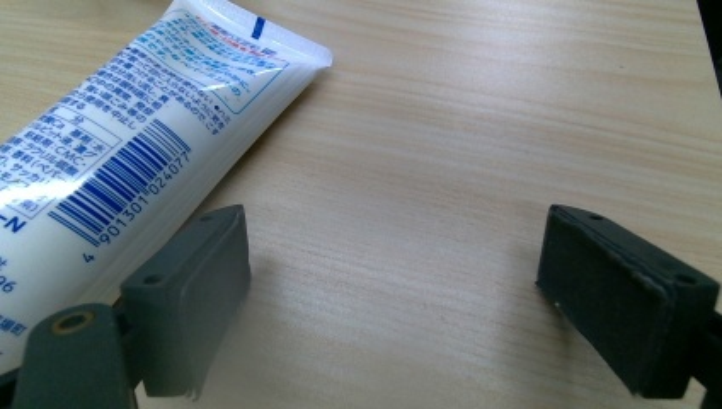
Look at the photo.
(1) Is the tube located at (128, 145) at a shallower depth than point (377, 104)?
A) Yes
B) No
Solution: A
